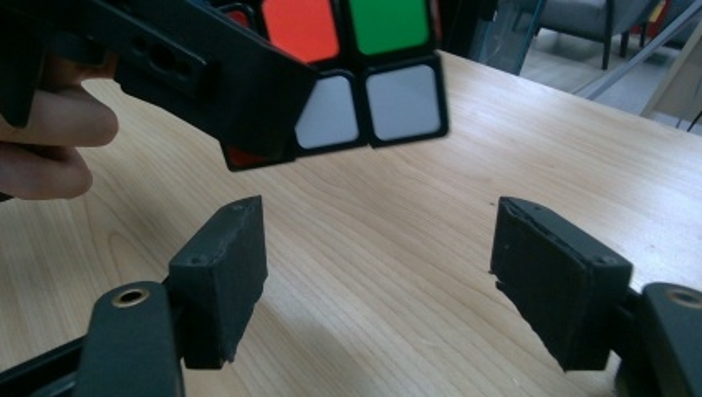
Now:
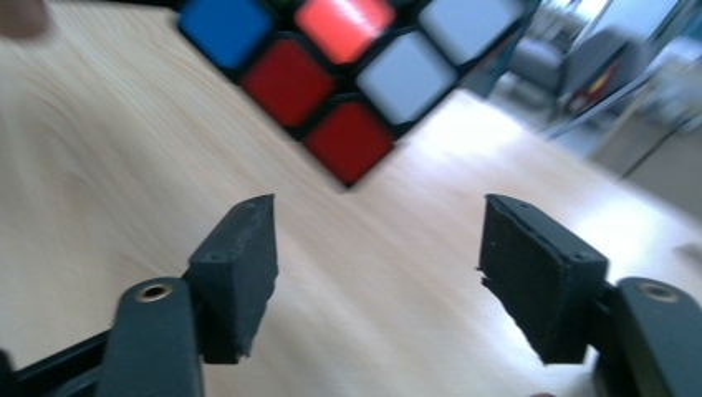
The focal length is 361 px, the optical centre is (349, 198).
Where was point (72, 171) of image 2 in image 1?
[111, 227]
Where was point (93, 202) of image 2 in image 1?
[131, 253]
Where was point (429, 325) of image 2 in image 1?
[453, 323]
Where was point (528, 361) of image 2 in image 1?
hidden
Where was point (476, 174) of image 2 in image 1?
[499, 154]
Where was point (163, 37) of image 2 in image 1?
hidden
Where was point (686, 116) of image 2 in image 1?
out of view
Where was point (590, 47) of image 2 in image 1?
out of view
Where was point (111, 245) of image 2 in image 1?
hidden
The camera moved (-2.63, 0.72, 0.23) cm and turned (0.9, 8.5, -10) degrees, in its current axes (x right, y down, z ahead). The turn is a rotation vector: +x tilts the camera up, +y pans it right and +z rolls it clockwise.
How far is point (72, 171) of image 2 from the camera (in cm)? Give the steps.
Same point in image 1: (111, 227)
Lens distortion: small
Corrected for the turn = (111, 227) rotated by (-0.9, -8.5, 10) degrees = (23, 185)
Shift in x = 23 − 72 = -49 px
Pixels from centre = 23 − 349 = -326 px
Depth = (focal length × move right − pixels from centre × move ahead) ÷ shift = (361 × (-2.63) − (-326) × 0.23) ÷ (-49) = (-949.43 − (-74.98)) ÷ (-49) = -874.45 ÷ (-49) = 17.8 cm
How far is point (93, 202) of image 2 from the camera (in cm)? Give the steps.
Same point in image 1: (131, 253)
Lens distortion: small
Corrected for the turn = (131, 253) rotated by (-0.9, -8.5, 10) degrees = (42, 217)
Shift in x = 42 − 93 = -51 px
Pixels from centre = 42 − 349 = -307 px
Depth = (focal length × move right − pixels from centre × move ahead) ÷ shift = (361 × (-2.63) − (-307) × 0.23) ÷ (-51) = (-949.43 − (-70.61)) ÷ (-51) = -878.82 ÷ (-51) = 17.2 cm
